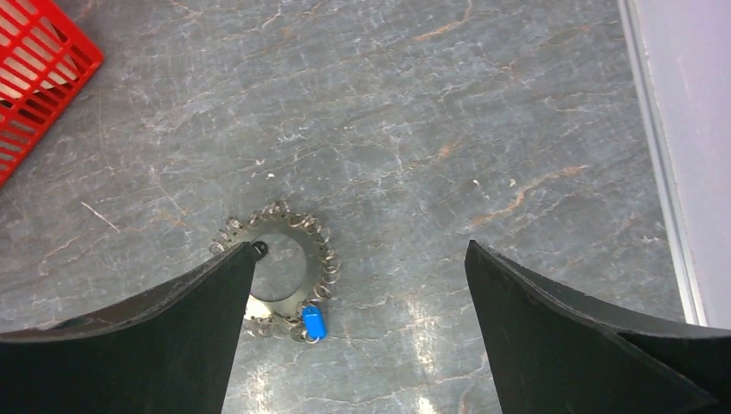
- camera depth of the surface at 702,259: 17.9 in
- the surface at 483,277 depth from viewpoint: 5.1 in
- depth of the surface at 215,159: 19.5 in
